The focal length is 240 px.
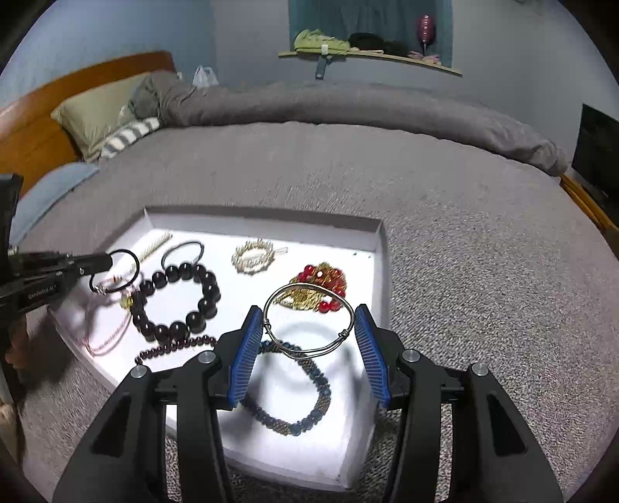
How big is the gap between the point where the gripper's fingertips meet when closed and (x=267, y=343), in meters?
0.043

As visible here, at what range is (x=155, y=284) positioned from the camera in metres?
0.190

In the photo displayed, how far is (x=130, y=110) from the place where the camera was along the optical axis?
0.759m

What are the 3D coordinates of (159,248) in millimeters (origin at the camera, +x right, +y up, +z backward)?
(-172, 6, -240)

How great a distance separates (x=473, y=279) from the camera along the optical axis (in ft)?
0.596

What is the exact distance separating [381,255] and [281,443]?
14.8 cm

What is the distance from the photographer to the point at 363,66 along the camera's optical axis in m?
1.537

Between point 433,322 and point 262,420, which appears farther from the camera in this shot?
point 433,322

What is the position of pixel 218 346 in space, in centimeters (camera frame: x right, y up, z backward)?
(-3.4, -3.5, -8.2)

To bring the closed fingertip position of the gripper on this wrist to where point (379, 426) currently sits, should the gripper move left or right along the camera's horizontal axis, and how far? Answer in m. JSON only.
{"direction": "right", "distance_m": 0.041}

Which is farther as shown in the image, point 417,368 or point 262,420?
point 262,420

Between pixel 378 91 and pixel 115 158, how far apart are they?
96.6 centimetres

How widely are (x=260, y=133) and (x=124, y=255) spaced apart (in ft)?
1.570

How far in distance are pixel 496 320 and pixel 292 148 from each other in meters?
0.451

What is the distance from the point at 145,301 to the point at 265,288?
11.6 cm

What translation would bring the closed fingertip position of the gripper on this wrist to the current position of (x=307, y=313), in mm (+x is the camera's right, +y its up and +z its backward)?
(0, -7, -41)

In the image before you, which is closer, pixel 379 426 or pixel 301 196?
pixel 379 426

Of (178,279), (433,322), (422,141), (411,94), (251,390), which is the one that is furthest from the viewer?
(411,94)

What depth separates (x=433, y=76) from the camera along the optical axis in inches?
55.11

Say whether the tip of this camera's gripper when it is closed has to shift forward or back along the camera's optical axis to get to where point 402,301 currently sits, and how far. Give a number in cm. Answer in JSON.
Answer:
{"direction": "forward", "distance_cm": 4.6}

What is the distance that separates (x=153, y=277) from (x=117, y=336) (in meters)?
0.068

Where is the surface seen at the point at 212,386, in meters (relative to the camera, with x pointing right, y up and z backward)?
(-0.030, -0.042, -0.063)

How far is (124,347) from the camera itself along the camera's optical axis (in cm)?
14.3

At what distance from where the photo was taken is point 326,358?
14.2cm

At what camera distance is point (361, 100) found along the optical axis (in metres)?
0.564

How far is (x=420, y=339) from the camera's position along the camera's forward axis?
147mm

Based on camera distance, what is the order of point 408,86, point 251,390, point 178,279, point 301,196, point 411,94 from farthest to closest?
point 408,86
point 411,94
point 301,196
point 178,279
point 251,390
